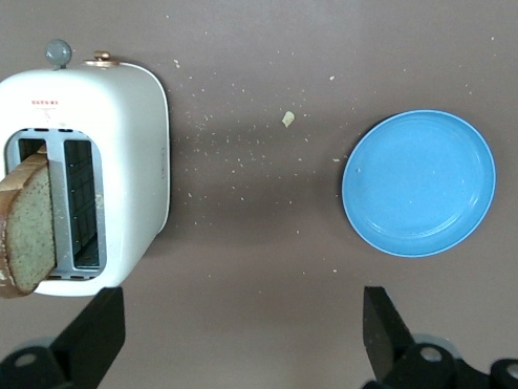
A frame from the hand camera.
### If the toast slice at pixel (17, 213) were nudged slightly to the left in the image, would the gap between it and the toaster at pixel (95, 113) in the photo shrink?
No.

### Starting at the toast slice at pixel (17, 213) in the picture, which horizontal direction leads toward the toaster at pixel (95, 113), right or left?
Right.

